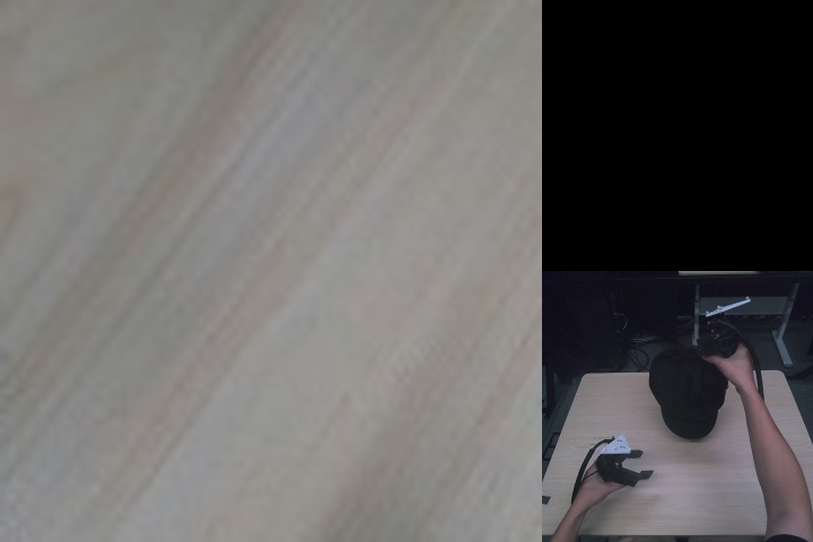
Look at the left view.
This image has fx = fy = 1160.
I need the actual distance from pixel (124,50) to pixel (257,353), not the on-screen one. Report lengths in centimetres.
roughly 7cm
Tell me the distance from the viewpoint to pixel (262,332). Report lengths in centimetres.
roughly 19cm
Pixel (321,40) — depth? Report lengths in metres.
roughly 0.23m
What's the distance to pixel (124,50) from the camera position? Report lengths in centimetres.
roughly 22cm
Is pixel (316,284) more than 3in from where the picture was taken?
yes
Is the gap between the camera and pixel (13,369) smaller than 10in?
yes
